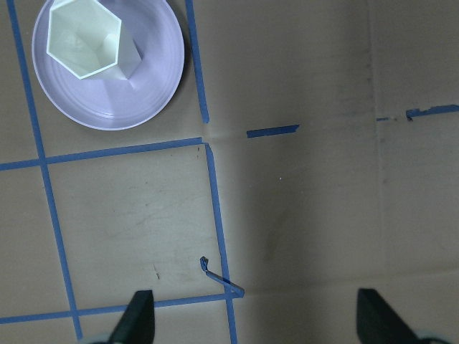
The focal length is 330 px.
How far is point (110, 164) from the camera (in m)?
0.477
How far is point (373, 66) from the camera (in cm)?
45.3
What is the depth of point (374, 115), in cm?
46.3
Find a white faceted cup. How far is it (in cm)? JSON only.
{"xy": [90, 41], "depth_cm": 43.7}
